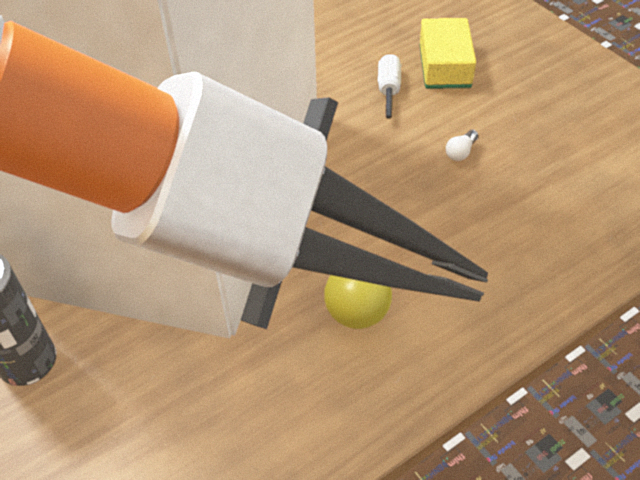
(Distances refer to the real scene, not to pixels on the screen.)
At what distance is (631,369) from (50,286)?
1.268 metres

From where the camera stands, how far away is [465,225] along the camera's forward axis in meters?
0.790

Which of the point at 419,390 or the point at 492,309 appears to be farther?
the point at 492,309

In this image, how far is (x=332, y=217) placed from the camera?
330mm

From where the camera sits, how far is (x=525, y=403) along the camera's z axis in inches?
60.93

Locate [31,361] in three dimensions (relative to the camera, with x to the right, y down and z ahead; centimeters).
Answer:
(-24.7, 10.4, 66.1)

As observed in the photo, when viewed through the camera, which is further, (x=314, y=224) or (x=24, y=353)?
(x=314, y=224)

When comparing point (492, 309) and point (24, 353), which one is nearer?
point (24, 353)

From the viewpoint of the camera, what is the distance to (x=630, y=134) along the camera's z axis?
86.9 cm

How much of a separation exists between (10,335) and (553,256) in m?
0.505

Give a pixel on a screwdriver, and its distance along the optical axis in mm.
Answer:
(389,80), 899 mm

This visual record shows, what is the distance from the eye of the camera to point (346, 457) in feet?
2.087

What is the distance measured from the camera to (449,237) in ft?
2.562

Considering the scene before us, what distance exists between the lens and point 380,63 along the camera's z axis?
930 mm

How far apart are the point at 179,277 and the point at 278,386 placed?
5.13 inches

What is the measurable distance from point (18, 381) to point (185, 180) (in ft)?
1.585

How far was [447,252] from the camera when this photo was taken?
1.175 ft

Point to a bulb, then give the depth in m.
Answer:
(461, 145), 0.829 m

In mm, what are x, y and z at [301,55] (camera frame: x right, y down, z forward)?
(-18, -184, 771)
